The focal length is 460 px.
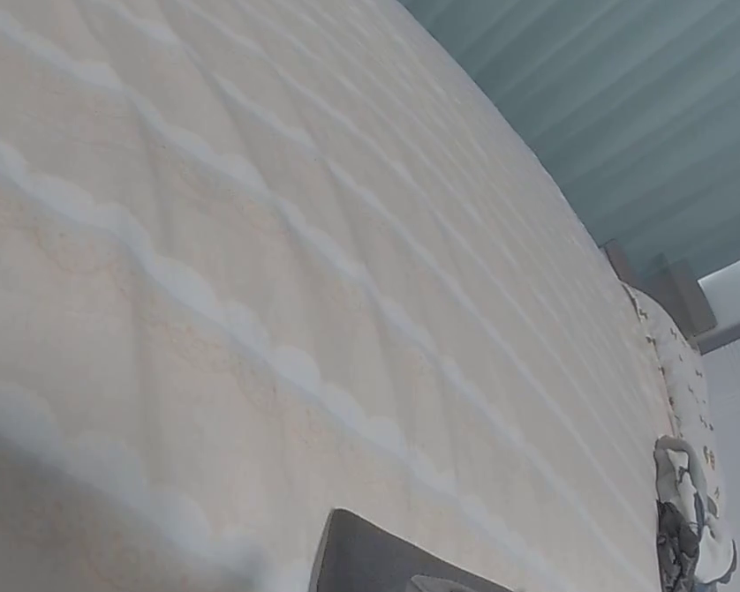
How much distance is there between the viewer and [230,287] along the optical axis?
0.172m

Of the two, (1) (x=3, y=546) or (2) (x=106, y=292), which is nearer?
(1) (x=3, y=546)

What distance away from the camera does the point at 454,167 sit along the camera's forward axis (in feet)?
1.700

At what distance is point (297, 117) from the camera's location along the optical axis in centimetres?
29.0

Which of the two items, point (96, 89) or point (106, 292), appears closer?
point (106, 292)

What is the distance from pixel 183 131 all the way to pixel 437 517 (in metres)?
0.219

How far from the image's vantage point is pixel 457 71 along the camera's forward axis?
101.7cm

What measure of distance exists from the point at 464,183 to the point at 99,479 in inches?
18.82

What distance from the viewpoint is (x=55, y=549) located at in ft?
0.266

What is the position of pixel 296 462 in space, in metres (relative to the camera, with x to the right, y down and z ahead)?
(-0.024, 0.060, 0.159)

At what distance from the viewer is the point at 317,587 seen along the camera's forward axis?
0.141m

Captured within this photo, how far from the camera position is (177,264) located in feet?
0.513

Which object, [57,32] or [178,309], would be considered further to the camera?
[57,32]

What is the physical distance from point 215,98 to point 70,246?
142 mm

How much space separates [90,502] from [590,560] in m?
0.428

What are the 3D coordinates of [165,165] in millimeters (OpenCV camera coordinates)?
(-81, -57, 177)

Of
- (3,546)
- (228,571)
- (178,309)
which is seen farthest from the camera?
(178,309)

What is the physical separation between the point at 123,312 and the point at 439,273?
243 millimetres

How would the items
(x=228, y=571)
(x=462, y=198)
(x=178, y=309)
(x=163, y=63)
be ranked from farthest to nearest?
(x=462, y=198)
(x=163, y=63)
(x=178, y=309)
(x=228, y=571)

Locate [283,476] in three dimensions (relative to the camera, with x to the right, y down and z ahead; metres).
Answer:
(-0.028, 0.063, 0.151)

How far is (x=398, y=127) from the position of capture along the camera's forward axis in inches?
17.32

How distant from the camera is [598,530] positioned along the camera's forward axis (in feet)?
1.371

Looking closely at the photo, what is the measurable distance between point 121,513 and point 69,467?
0.063 feet
